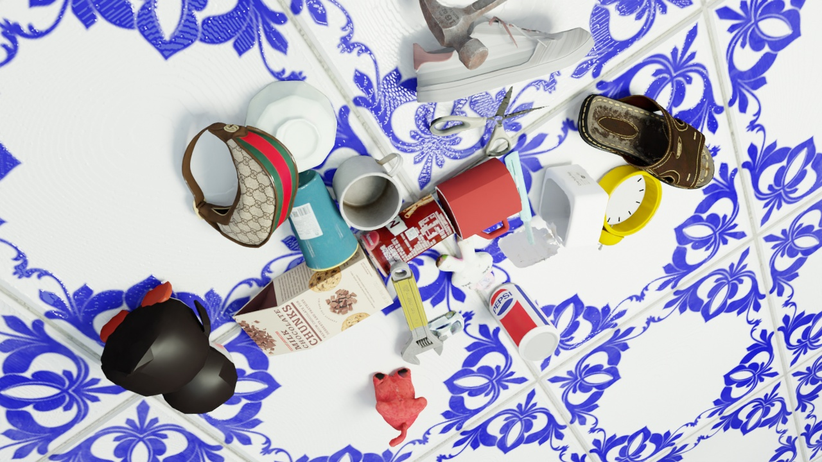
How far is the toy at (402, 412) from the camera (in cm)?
99.9
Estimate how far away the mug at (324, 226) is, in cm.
79.3
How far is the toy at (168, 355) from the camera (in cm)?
80.6
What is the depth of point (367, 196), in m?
0.757
